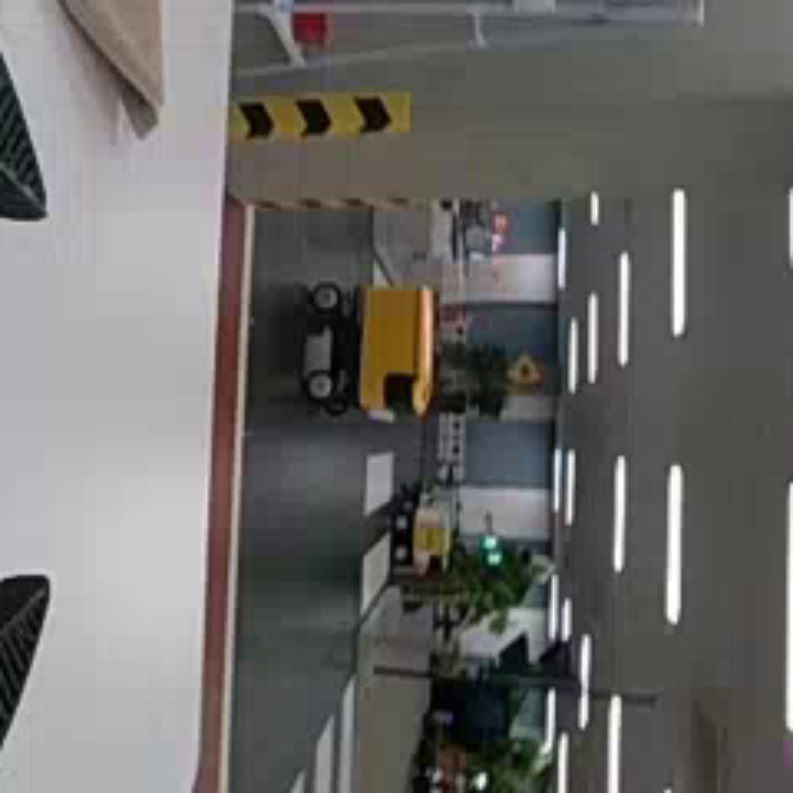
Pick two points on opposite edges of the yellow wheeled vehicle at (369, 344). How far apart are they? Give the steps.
Physical size: about 71.1 cm
Edge pixels: (367, 409), (371, 290)
Apparent size = sqrt((371 - 367)^2 + (409 - 290)^2) = 119 px
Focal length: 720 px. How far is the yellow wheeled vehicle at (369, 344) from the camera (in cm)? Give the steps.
Distance from the camera = focal length * physical size / apparent size = 720 * 71.1 / 119 = 430.2 cm
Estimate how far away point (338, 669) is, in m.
5.72
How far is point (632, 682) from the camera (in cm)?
751.7
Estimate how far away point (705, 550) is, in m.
5.29
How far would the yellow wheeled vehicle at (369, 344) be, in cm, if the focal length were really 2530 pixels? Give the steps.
Distance from the camera = focal length * physical size / apparent size = 2530 * 71.1 / 119 = 1511.6 cm
